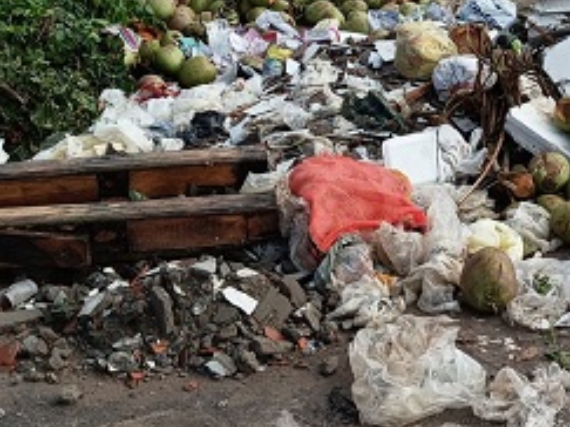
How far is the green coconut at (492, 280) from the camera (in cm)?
423.8
